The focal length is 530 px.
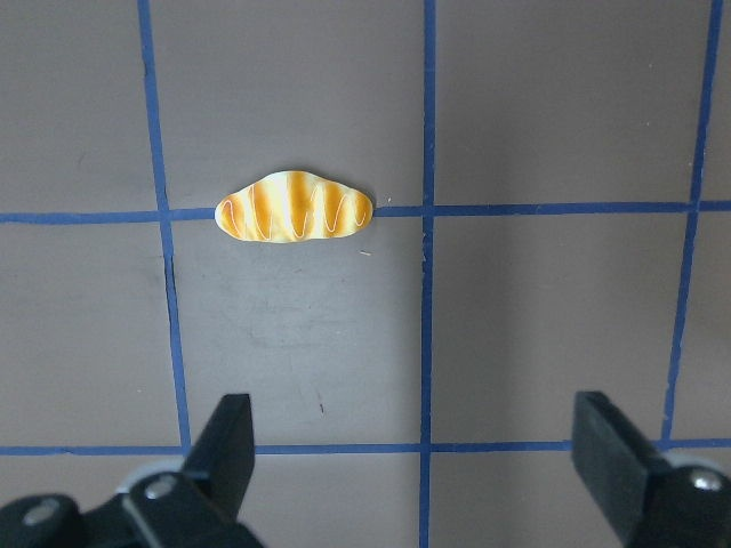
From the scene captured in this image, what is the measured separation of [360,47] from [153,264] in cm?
26.9

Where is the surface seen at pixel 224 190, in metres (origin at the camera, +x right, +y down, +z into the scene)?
(-0.135, -0.074, 0.478)

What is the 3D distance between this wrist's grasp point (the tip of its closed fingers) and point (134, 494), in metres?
0.08

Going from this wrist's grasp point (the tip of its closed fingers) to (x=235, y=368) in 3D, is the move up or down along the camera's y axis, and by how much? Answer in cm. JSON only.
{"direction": "down", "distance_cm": 5.4}

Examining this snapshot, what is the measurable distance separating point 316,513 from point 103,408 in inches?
9.45

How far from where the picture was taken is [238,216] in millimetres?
461

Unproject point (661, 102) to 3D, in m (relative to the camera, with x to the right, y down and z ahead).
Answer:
(0.248, -0.147, 0.460)

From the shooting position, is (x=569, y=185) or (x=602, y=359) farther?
(x=602, y=359)

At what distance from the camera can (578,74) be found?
45.6 cm

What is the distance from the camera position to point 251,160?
18.59 inches

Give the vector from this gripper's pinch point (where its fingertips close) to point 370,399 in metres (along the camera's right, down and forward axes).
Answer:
(-0.016, 0.086, 0.366)

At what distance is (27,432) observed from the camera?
0.53m

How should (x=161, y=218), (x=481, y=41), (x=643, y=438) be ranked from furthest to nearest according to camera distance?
1. (x=161, y=218)
2. (x=481, y=41)
3. (x=643, y=438)

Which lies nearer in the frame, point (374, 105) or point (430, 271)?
point (374, 105)

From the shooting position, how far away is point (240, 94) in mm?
460

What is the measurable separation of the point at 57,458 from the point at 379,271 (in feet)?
1.25

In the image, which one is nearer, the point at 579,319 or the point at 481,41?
the point at 481,41

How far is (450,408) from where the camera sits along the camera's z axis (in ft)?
1.73

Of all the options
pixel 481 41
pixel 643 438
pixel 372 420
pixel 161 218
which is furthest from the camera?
pixel 372 420

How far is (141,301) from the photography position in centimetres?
50.3

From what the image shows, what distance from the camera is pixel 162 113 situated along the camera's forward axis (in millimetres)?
463

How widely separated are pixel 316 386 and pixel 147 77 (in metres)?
0.32

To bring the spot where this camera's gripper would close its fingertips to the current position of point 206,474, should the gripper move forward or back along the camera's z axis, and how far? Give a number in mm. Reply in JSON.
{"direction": "back", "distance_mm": 51}

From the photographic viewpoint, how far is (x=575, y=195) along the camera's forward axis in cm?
47.9

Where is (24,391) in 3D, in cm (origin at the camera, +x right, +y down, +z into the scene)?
(-34.5, 11.7, 52.4)

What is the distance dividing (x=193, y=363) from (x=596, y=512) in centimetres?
43.8

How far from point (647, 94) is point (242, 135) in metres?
0.35
